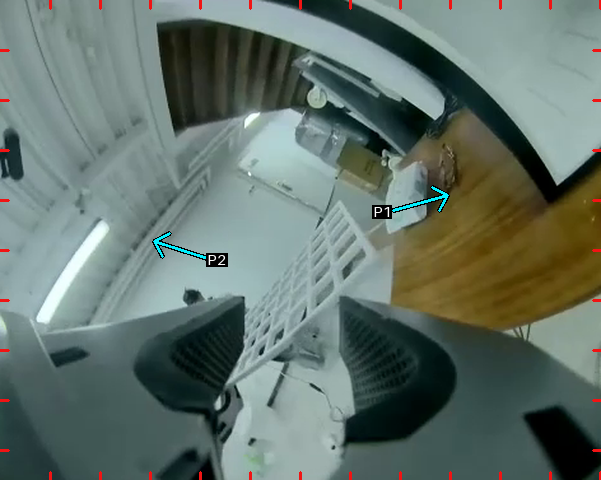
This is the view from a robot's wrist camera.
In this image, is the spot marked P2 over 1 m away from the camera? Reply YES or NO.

YES

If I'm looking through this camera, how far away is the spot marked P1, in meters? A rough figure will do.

0.4 m

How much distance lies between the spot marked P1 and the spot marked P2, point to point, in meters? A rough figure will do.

3.2 m

